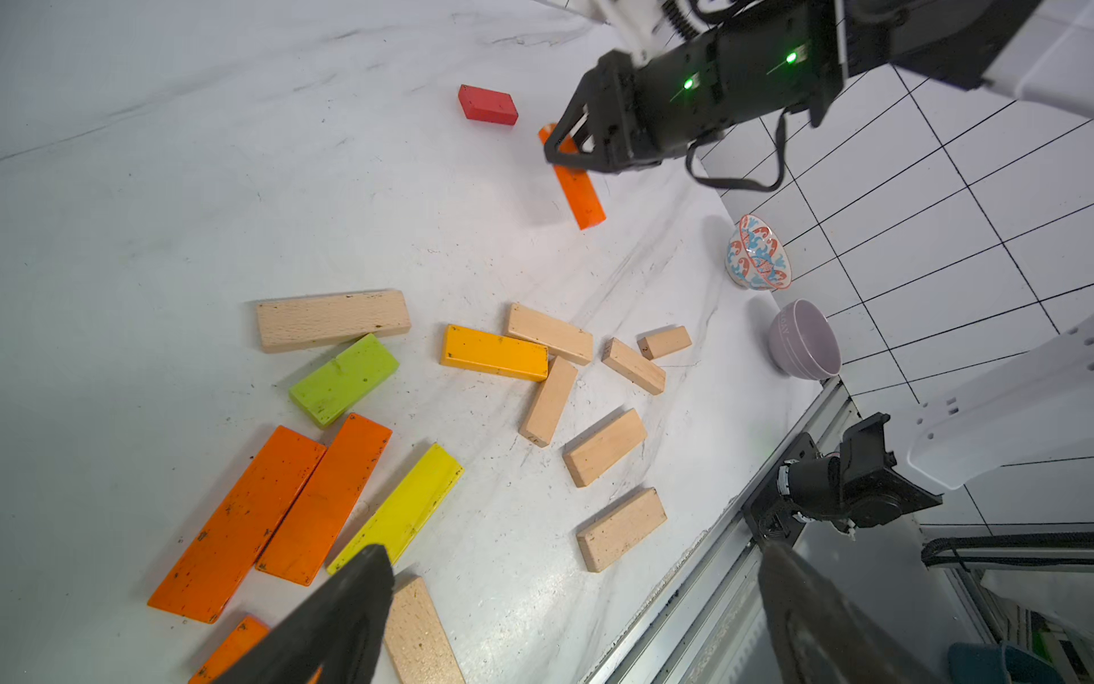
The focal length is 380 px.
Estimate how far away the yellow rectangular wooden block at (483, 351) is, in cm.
32.6
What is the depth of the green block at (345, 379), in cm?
23.8
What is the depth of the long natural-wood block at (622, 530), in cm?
30.8
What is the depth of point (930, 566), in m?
0.62
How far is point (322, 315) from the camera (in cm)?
25.9
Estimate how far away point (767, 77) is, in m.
0.22
